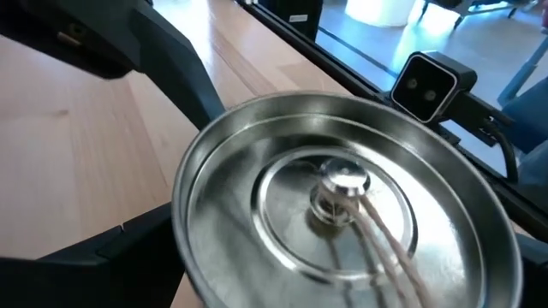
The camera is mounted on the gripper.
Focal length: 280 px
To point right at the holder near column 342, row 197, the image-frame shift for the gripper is up.
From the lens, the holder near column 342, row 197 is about 3.0 inches away.
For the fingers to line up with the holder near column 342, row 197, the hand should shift 0.3 inches to the right.
